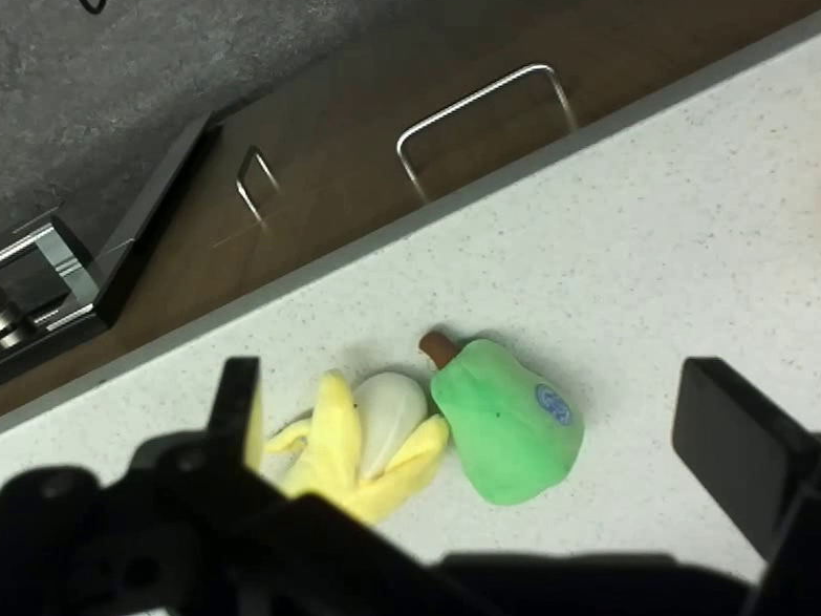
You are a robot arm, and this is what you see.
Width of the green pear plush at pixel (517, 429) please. 2.2 inches
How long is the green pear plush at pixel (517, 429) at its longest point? 3.2 inches
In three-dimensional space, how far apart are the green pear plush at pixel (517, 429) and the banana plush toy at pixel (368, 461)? 3.0 inches
